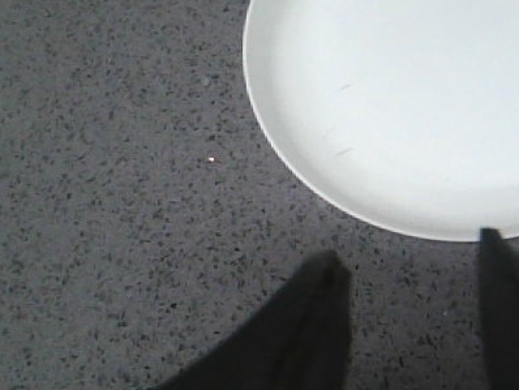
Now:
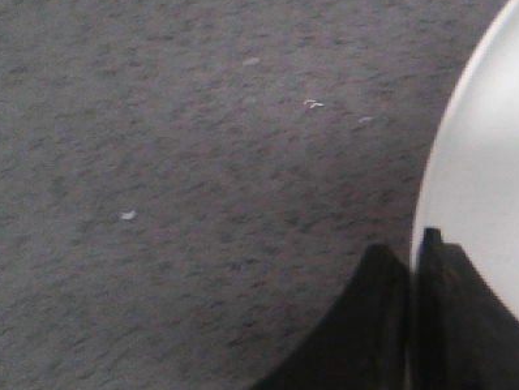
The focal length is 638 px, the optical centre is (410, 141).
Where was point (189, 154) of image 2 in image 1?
[150, 7]
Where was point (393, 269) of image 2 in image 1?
on the gripper
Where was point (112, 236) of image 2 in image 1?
[93, 79]
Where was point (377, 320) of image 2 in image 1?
on the gripper
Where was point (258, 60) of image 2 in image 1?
out of view
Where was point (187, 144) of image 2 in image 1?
[148, 0]
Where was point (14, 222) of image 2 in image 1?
[15, 83]
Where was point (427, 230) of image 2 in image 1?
on the gripper
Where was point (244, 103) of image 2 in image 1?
out of view
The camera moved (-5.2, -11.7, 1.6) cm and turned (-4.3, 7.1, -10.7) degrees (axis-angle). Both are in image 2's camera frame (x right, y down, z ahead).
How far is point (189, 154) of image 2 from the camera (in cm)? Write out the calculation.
In image 1: (150, 7)
Lens distortion: small
With the camera's turn undone = (150, 7) rotated by (4.3, -7.1, 10.7) degrees = (83, -111)
Parallax in y = -111 − 154 = -265 px
Pixels from centre = -111 − 141 = -252 px
Depth = (focal length × move down − pixels from centre × move ahead) / parallax = (638 × (-11.7) − (-252) × 1.6) / (-265) = (-7464.6 − (-403.2)) / (-265) = -7061.4 / (-265) = 26.6 cm
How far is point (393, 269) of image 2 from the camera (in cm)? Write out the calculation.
In image 1: it moves with the camera, so can't triangulate
Depth by eye ≈ 10.9 cm
